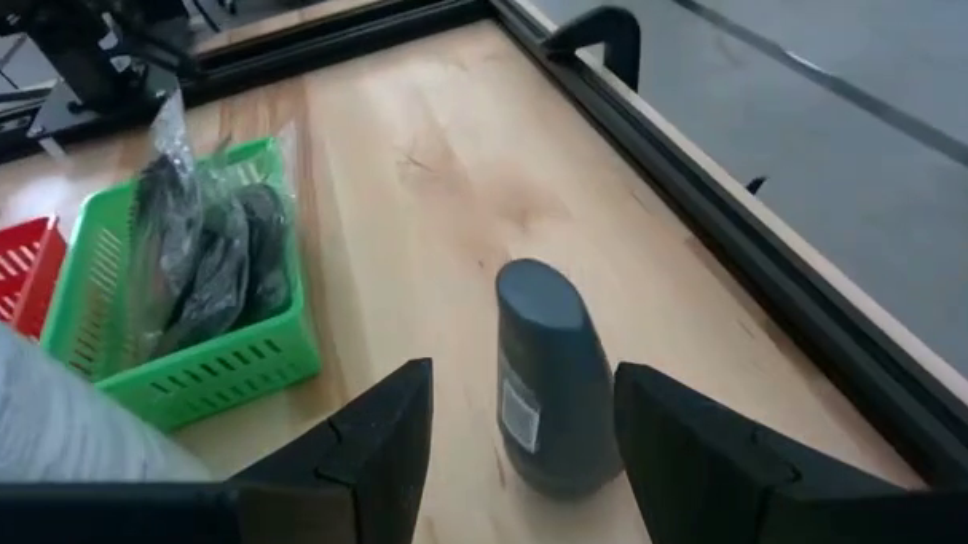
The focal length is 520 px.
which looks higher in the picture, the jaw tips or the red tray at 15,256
In the picture, the red tray at 15,256 appears higher than the jaw tips.
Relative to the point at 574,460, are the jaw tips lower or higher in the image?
The jaw tips are higher in the image.
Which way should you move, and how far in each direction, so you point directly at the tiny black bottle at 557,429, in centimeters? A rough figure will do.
The move is 1 centimeter to the right and 3 centimeters down.
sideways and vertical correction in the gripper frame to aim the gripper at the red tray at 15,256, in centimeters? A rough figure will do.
The alignment correction needed for the red tray at 15,256 in the gripper's own frame is 27 centimeters to the left and 3 centimeters down.
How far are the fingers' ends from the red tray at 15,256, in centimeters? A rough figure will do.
Approximately 33 centimeters.
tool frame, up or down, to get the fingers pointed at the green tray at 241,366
In the gripper's own frame, pointing straight at the green tray at 241,366 requires the gripper to move down.
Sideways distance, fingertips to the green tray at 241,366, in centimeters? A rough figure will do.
It's 11 centimeters to the left.
